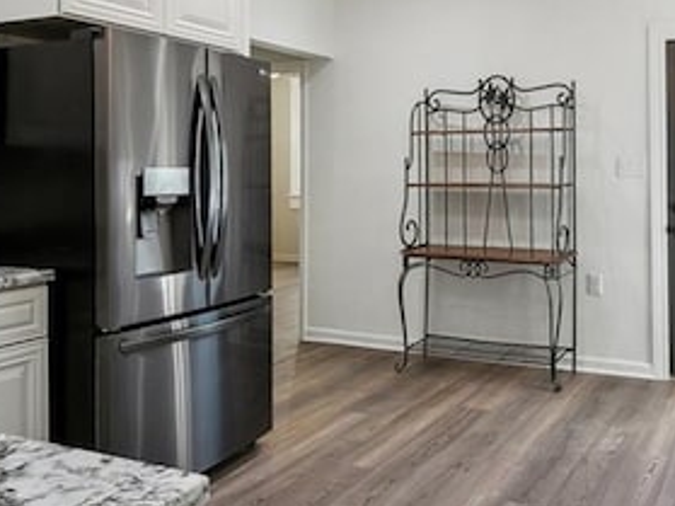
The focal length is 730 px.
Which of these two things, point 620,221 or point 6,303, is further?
point 620,221

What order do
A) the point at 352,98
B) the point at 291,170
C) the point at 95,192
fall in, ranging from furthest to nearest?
1. the point at 291,170
2. the point at 352,98
3. the point at 95,192

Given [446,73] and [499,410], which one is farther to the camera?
[446,73]

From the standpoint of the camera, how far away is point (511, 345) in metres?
4.70

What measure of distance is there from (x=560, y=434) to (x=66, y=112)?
255 cm

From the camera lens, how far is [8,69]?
294 cm

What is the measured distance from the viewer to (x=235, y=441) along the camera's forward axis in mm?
3318

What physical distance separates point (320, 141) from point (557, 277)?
206cm

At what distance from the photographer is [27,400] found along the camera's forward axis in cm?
284

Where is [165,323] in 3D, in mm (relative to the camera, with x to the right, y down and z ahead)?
(-625, 253, 2981)

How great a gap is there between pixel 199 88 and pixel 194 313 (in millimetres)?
902

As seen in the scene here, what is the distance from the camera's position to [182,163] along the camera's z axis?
299cm

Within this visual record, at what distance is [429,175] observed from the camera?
494cm

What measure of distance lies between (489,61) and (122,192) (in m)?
2.75

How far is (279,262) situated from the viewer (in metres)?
9.76

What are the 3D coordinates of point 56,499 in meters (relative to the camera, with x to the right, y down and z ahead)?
(-0.30, 0.26, 0.90)

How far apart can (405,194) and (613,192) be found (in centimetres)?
144

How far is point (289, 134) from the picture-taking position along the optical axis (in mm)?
9614

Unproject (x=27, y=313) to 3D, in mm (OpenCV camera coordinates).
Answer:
(-1045, 194, 2812)

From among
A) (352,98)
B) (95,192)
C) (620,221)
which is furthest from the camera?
(352,98)

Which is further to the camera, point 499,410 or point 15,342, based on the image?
point 499,410

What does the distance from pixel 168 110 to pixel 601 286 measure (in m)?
2.79

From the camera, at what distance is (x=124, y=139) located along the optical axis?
9.09 feet
